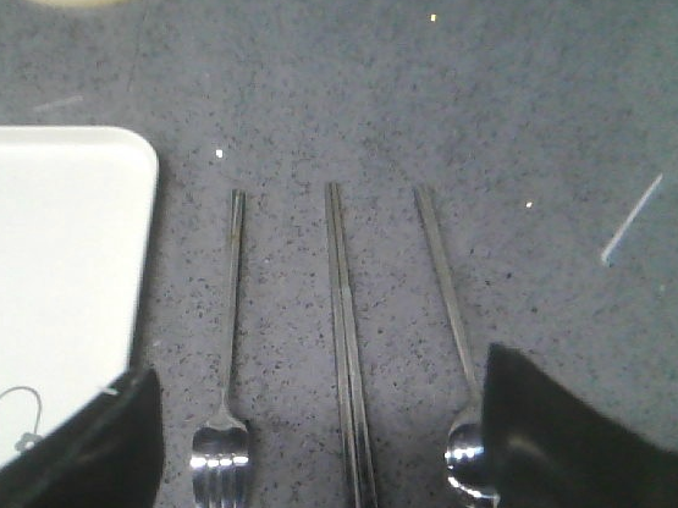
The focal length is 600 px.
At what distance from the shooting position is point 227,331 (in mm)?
304

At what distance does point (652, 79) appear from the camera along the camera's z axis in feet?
1.402

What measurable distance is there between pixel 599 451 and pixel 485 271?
0.258 meters

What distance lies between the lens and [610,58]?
437mm

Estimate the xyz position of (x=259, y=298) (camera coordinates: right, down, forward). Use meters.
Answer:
(-0.042, 0.024, 0.318)

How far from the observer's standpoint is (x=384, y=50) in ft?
1.412

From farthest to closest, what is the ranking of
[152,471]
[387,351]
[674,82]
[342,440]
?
[674,82]
[387,351]
[342,440]
[152,471]

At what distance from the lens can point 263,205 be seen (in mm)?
351

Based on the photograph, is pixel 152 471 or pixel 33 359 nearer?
pixel 152 471

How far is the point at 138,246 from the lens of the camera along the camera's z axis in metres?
0.327

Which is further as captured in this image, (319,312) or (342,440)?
(319,312)

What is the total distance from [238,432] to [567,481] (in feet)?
0.684

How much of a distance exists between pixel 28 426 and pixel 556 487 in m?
0.257

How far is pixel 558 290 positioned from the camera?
0.332m

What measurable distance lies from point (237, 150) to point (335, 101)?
0.251ft

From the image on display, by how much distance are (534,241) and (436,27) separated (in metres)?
0.193

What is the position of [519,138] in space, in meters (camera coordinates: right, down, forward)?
(0.115, -0.074, 0.390)

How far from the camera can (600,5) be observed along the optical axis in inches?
18.58

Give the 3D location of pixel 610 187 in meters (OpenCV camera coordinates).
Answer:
(0.164, -0.040, 0.372)

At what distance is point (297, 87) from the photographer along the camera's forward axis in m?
0.405

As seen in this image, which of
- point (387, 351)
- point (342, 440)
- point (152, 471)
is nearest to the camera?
point (152, 471)

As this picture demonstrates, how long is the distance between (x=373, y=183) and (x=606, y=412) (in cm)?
17.3

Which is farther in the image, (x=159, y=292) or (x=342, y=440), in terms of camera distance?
(x=159, y=292)
